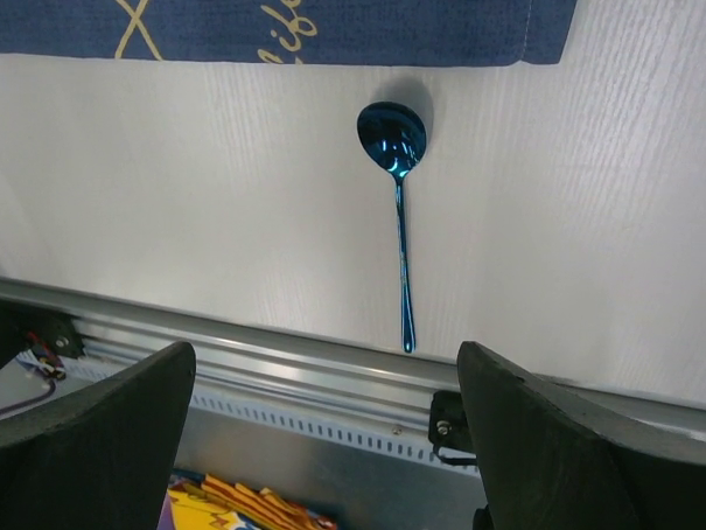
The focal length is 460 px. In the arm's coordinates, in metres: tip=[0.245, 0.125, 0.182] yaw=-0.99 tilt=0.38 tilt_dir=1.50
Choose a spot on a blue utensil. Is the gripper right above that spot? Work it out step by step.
Blue utensil: at (391, 131)
Spot straight below the gripper: (409, 166)
Offset right in the picture ≈ -0.010 m
Offset up in the picture ≈ 0.022 m
Picture right, in the arm's axes = (cos(yaw), sin(yaw)) = (cos(-0.99), sin(-0.99)) = (0.549, -0.836)
Picture up, in the arm's axes = (-sin(yaw), cos(yaw)) = (0.836, 0.549)
Move = offset right × picture right + offset up × picture up = -0.010 × (0.549, -0.836) + 0.022 × (0.836, 0.549) = (0.013, 0.020) m
Target = tip + move = (0.245, 0.125) + (0.013, 0.020) = (0.258, 0.145) m
Length of the move = √(0.013² + 0.020²) = 0.024 m
Lined up (within 0.02 m)? 0.024 ≥ 0.02, so no
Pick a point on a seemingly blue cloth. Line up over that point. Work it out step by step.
Seemingly blue cloth: at (310, 32)
Spot straight below the gripper: (409, 166)
Offset right in the picture ≈ -0.061 m
Offset up in the picture ≈ 0.067 m
Picture right, in the arm's axes = (cos(yaw), sin(yaw)) = (cos(-0.99), sin(-0.99)) = (0.549, -0.836)
Picture up, in the arm's axes = (-sin(yaw), cos(yaw)) = (0.836, 0.549)
Move = offset right × picture right + offset up × picture up = -0.061 × (0.549, -0.836) + 0.067 × (0.836, 0.549) = (0.023, 0.088) m
Target = tip + move = (0.245, 0.125) + (0.023, 0.088) = (0.268, 0.213) m
Length of the move = √(0.023² + 0.088²) = 0.091 m
Lined up to begin with (within 0.02 m)? 0.091 ≥ 0.02, so no
